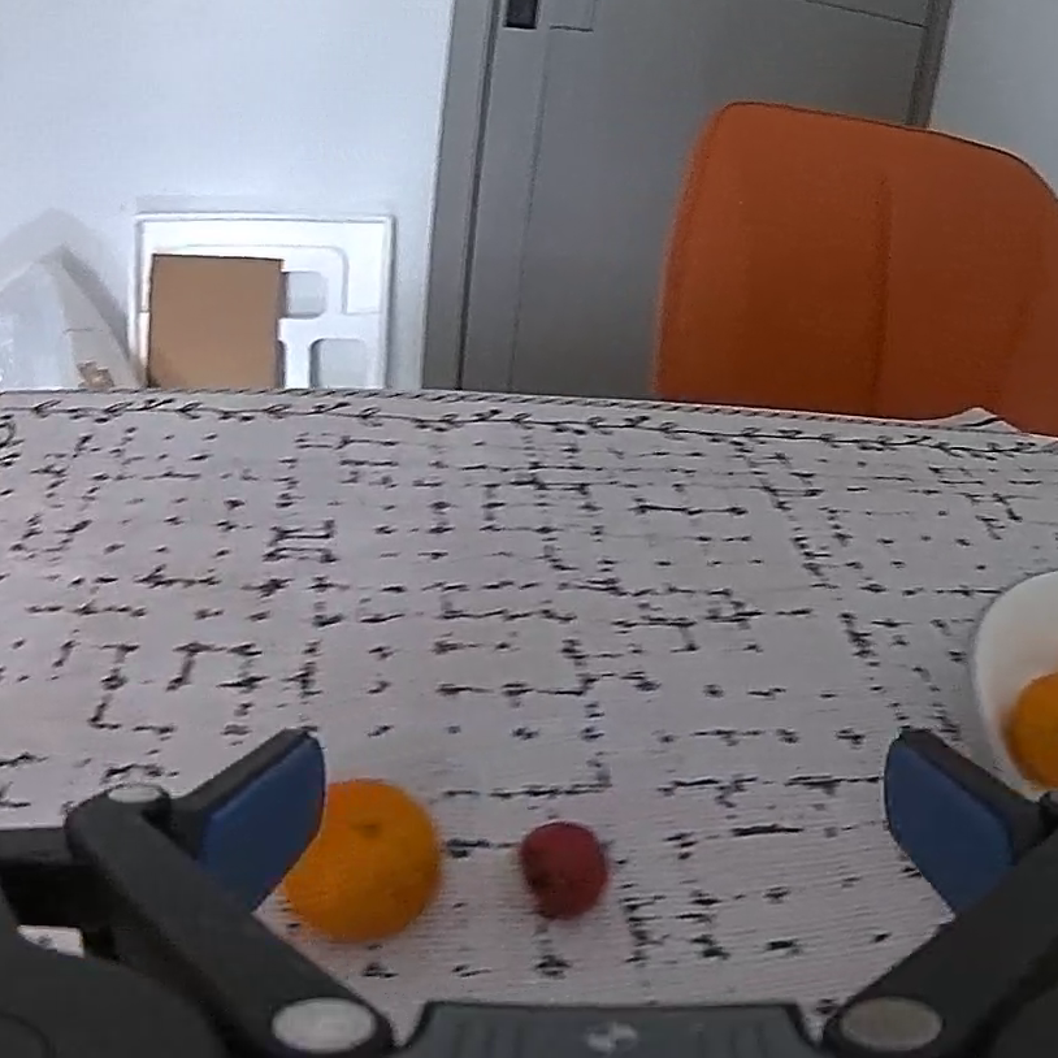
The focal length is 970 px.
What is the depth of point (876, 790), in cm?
29.5
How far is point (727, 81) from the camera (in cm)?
157.8
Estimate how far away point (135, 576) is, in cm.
33.4
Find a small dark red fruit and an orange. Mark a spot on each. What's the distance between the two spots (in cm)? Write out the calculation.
Small dark red fruit: pixel (564, 862), depth: about 23.6 cm
Orange: pixel (361, 880), depth: about 21.1 cm
Gap in the image plane: about 4.7 cm
Depth gap = 23.6 - 21.1 = 2.5 cm
Distance = sqrt(gap in the image plane^2 + depth gap^2) = sqrt(4.7^2 + 2.5^2) = 5.3 cm
